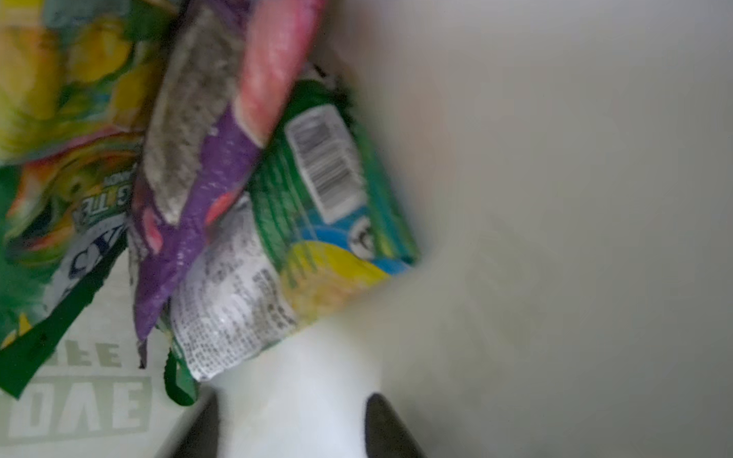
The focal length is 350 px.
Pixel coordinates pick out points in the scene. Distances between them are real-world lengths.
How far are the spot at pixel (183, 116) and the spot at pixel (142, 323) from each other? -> 8 centimetres
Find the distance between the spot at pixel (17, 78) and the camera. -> 7 centimetres
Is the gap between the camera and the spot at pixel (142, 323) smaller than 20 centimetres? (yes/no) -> Yes
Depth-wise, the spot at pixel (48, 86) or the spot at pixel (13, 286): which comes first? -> The spot at pixel (48, 86)
